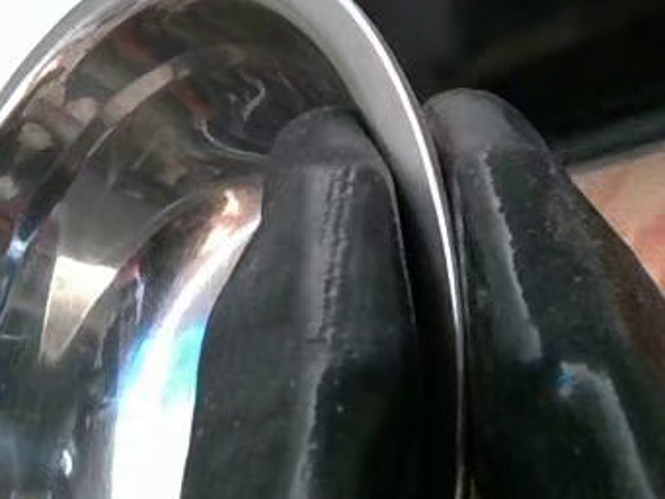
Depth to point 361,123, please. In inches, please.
Maybe 3.3 inches.

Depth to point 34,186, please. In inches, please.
Maybe 6.6 inches.

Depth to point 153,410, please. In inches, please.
Maybe 6.7 inches.

